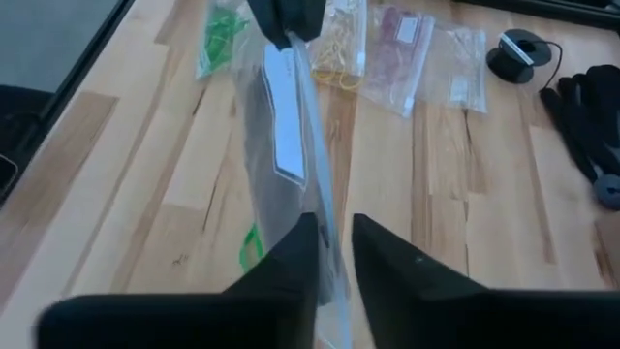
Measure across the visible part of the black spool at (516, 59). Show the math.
Actual size ≈ 7.3 cm
Endpoints: (501, 78), (536, 35)
Size in pixels = √((536 − 501)² + (78 − 35)²) = 55 px
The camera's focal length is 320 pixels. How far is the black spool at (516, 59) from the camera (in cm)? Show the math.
Distance from the camera = focal length × actual size ÷ size in pixels = 320 × 7.3 ÷ 55 = 42.5 cm
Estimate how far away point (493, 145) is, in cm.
37.6
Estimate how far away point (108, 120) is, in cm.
34.2
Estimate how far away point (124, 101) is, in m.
0.35
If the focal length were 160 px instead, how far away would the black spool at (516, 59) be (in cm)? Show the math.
Distance from the camera = focal length × actual size ÷ size in pixels = 160 × 7.3 ÷ 55 = 21.2 cm
